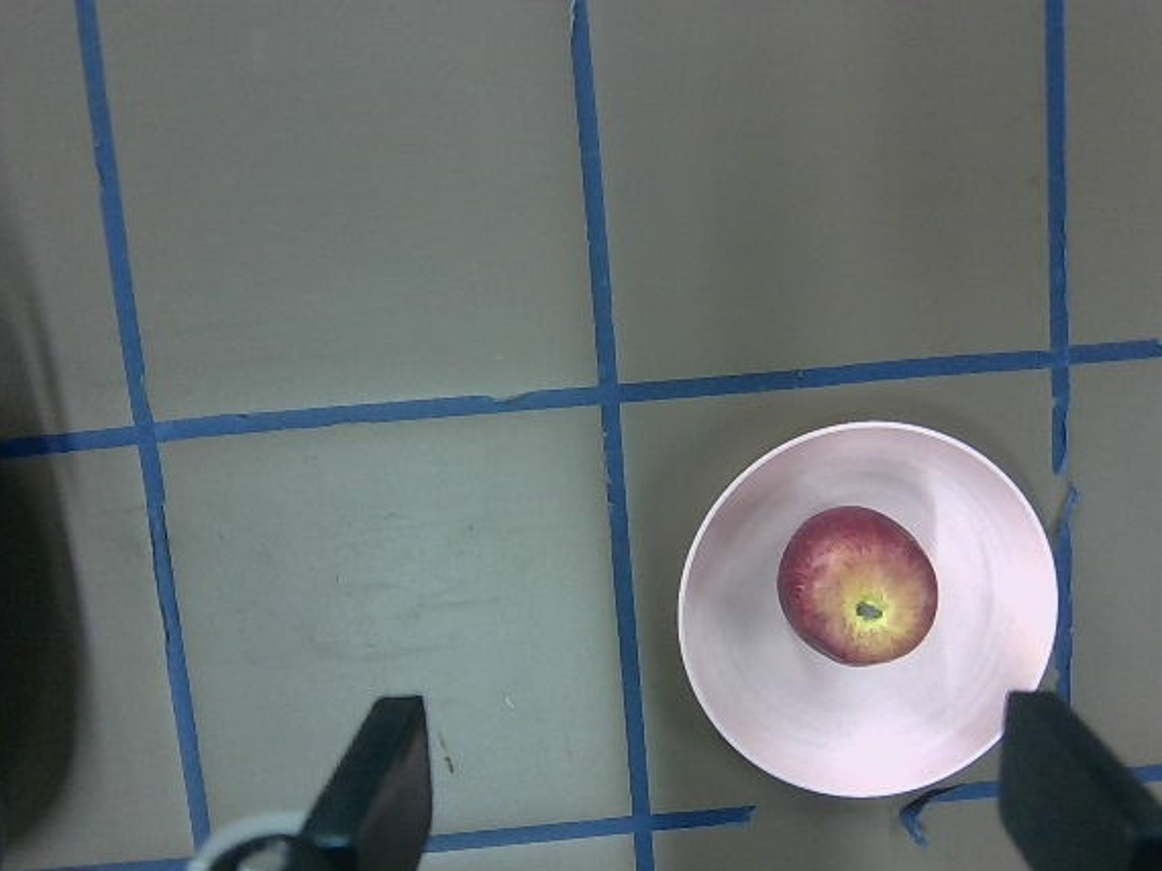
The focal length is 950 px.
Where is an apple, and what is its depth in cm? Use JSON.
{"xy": [857, 580], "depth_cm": 43.6}
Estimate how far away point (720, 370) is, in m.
0.494
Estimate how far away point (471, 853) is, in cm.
52.1
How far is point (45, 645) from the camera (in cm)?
49.4
